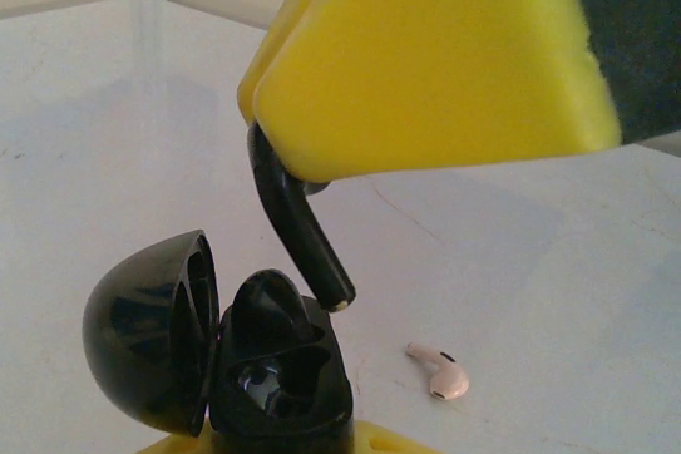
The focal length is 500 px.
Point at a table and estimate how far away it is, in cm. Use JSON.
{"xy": [29, 158], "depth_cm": 31.1}
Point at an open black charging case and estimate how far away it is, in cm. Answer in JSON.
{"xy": [280, 394], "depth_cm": 7.4}
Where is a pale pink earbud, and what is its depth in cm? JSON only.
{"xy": [443, 371], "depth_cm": 21.5}
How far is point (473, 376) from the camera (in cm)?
22.9
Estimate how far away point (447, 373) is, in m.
0.213
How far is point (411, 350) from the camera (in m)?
0.231
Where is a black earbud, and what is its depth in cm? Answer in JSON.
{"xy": [302, 233], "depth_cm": 7.1}
